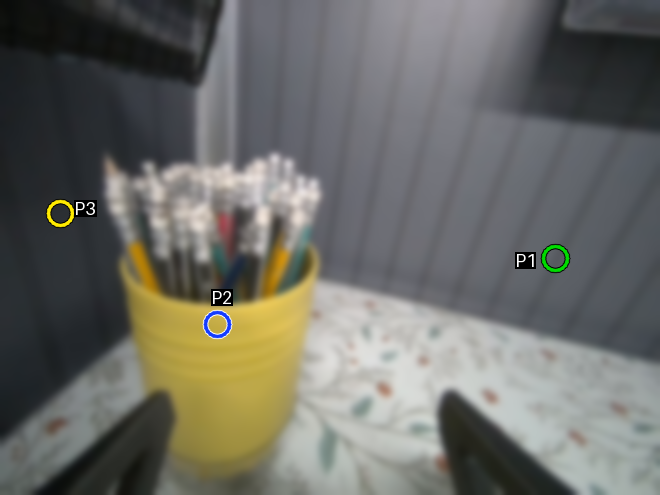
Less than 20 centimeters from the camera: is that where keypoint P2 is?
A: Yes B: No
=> A
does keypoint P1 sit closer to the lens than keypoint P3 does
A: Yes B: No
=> B
